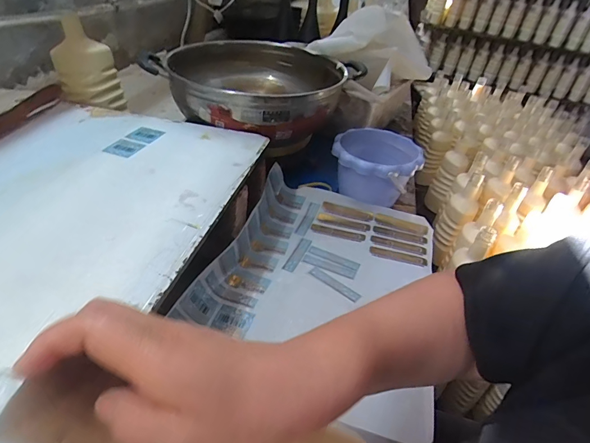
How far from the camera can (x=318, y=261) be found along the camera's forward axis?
1.946 ft

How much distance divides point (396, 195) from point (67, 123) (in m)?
0.561

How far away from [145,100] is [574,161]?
4.226ft

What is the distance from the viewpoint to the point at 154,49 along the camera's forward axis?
1.390 metres

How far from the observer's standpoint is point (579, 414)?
223 millimetres

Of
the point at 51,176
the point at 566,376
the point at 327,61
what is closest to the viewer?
the point at 566,376

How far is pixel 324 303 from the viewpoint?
526mm

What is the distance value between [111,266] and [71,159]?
242 millimetres

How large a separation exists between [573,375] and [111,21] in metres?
1.305

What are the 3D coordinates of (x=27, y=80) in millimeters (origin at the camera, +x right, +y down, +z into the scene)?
(-627, -330, 895)

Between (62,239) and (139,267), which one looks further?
(62,239)

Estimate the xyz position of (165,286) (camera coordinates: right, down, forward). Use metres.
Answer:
(-0.123, 0.062, 0.361)

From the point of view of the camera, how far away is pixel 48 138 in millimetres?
562

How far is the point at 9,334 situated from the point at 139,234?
0.471 ft

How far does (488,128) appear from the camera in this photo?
1392mm

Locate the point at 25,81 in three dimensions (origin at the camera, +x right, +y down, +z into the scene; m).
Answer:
(-0.628, -0.326, 0.888)

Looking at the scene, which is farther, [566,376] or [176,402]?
[566,376]

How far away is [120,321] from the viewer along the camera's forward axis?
0.191 m

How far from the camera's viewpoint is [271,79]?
2.548 ft

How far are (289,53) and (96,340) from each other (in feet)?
2.469

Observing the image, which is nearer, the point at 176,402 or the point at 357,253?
the point at 176,402

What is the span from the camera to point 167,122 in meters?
0.625

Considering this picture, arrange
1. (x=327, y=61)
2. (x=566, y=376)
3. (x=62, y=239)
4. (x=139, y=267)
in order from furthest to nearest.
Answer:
(x=327, y=61)
(x=62, y=239)
(x=139, y=267)
(x=566, y=376)
